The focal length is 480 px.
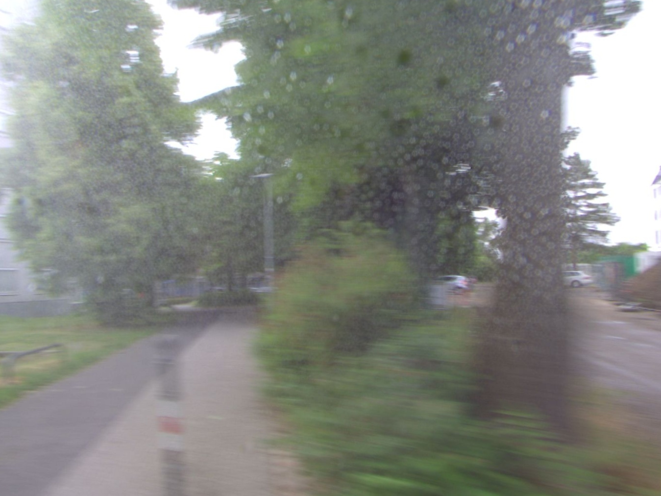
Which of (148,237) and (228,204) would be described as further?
(228,204)

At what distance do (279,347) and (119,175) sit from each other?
1356 cm

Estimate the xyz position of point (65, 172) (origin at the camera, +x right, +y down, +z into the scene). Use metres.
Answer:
(-8.20, -2.24, 14.80)

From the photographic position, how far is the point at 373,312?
5.26m

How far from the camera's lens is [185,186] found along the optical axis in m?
19.2

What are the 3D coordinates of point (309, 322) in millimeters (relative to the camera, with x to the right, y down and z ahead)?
(-222, 738, 4933)

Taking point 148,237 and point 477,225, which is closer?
point 148,237

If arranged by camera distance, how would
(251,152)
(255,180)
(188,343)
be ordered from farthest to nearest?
(255,180) > (188,343) > (251,152)

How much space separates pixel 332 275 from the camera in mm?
6695

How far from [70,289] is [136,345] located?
6646 mm

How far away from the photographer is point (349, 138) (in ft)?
10.9

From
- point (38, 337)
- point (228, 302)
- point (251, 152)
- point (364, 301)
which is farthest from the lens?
point (228, 302)

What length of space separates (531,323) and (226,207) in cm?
1690

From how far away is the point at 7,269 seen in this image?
2840 cm

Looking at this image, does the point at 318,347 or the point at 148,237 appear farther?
the point at 148,237

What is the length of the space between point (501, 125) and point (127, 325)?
57.1 ft

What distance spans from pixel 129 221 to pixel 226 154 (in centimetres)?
1322

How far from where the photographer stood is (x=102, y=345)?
11266 millimetres

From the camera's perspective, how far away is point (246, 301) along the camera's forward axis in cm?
3236

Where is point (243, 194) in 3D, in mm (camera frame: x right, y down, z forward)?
(-3128, -1822, 17266)

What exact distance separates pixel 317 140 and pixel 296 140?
27cm

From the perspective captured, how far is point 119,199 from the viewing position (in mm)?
16148

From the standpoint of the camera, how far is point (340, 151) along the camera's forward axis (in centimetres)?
333
